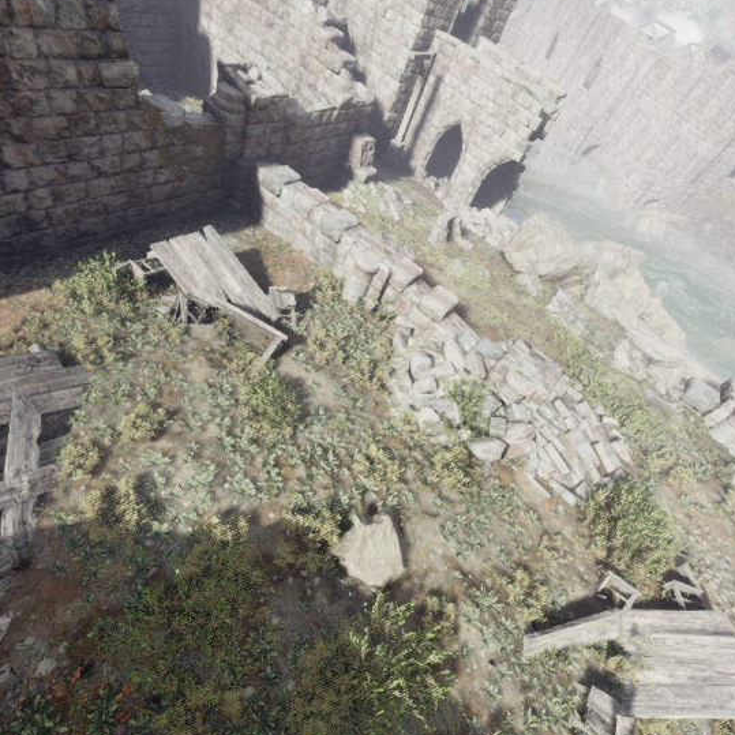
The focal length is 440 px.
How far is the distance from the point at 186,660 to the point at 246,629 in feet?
2.70

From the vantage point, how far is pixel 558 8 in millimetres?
44264

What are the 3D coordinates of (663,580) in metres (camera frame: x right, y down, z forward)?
(5.56, 3.96, 8.44)

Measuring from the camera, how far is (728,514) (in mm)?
9974

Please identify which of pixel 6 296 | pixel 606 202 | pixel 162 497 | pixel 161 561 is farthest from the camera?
pixel 606 202

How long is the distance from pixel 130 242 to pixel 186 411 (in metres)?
5.42

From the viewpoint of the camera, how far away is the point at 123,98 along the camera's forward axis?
8.59m

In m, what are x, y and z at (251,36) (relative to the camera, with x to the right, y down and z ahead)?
(-4.33, -12.40, 15.54)

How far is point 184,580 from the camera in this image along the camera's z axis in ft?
20.7

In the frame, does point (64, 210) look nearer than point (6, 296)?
No

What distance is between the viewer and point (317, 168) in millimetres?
14937

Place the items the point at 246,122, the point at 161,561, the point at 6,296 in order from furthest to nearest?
the point at 246,122, the point at 6,296, the point at 161,561

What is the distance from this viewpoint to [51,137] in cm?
811

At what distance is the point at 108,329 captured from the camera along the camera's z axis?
880 cm

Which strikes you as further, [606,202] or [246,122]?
[606,202]

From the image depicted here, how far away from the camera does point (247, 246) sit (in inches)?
472

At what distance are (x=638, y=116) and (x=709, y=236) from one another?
12804mm

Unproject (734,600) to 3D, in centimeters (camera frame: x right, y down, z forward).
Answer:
(702, 443, 860)

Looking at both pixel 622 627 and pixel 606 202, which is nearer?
pixel 622 627

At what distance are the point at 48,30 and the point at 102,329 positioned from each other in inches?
203

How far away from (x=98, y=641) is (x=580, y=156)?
48.5 meters

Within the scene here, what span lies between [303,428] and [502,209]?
17517mm

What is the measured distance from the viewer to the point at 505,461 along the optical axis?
9332mm
